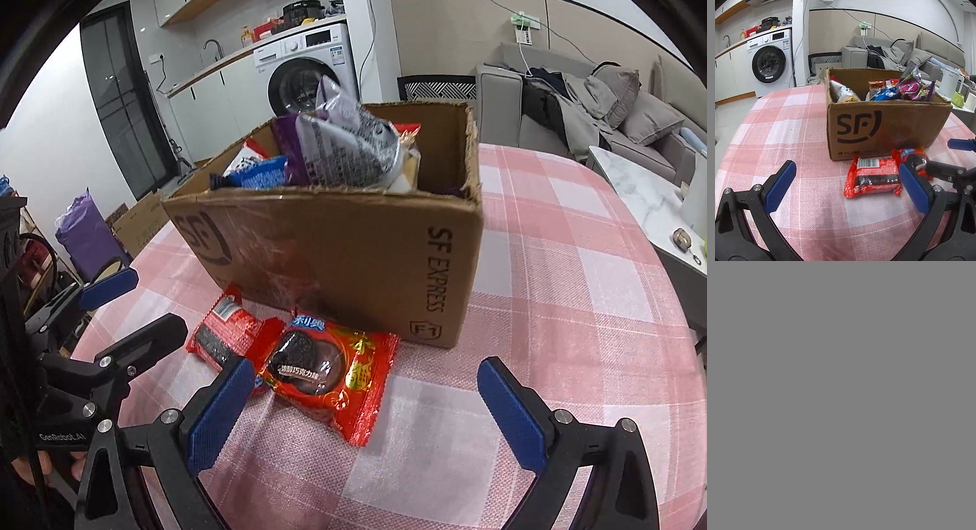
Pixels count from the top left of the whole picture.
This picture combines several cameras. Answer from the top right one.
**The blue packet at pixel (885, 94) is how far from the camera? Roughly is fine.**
0.18 m

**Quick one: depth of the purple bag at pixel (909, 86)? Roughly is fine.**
0.18 m

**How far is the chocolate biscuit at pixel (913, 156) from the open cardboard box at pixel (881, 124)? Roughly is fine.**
0.08 m

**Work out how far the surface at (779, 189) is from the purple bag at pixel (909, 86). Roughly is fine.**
0.22 m

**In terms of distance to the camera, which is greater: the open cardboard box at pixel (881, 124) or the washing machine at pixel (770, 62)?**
the washing machine

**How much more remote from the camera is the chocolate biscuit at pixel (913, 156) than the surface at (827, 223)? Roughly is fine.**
0.04 m

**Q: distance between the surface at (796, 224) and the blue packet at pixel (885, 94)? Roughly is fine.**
0.24 m

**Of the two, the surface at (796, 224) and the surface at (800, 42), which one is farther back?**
the surface at (800, 42)

